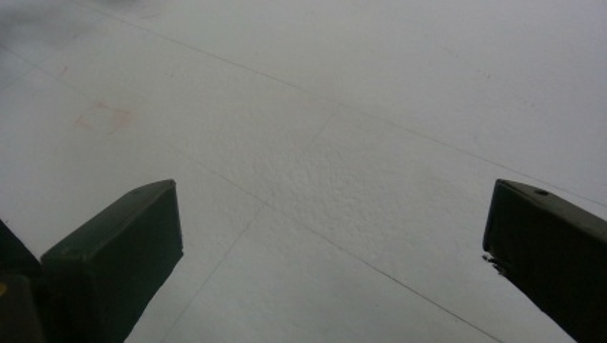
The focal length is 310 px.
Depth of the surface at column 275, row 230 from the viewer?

18.7 centimeters

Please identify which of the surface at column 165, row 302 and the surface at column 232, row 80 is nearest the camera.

the surface at column 165, row 302

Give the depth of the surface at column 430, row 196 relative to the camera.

18.5 centimeters

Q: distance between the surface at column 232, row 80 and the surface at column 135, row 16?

17.1 centimeters

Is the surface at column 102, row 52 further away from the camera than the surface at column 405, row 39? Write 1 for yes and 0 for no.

1

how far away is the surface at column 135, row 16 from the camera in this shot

33.5 centimeters

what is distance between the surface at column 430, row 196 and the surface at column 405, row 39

14.5 centimeters

